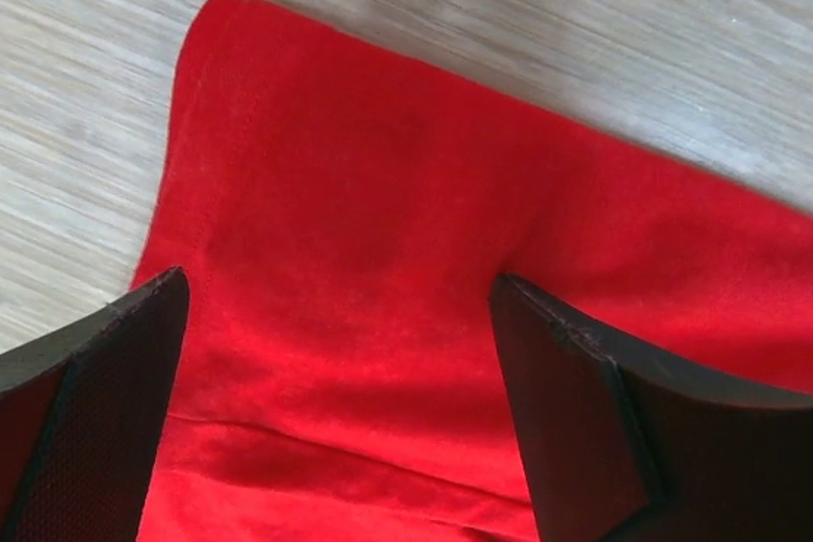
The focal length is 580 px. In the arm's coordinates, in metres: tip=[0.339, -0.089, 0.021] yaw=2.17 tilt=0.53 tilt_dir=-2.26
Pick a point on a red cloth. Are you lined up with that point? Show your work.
Red cloth: pixel (350, 191)
Going straight down, the gripper lands at: (348, 276)
Error right in the picture ~ 0.001 m
Error up in the picture ~ 0.024 m
Picture right, in the arm's axes = (cos(yaw), sin(yaw)) = (cos(2.17), sin(2.17)) = (-0.564, 0.826)
Picture up, in the arm's axes = (-sin(yaw), cos(yaw)) = (-0.826, -0.564)
Move = error right * picture right + error up * picture up = 0.001 * (-0.564, 0.826) + 0.024 * (-0.826, -0.564) = (-0.020, -0.013) m
New position = tip + move = (0.339, -0.089) + (-0.020, -0.013) = (0.319, -0.102) m
Distance to move = sqrt((-0.020)**2 + (-0.013)**2) = 0.024 m
Lined up (within 0.02 m)? 0.024 >= 0.02, so no
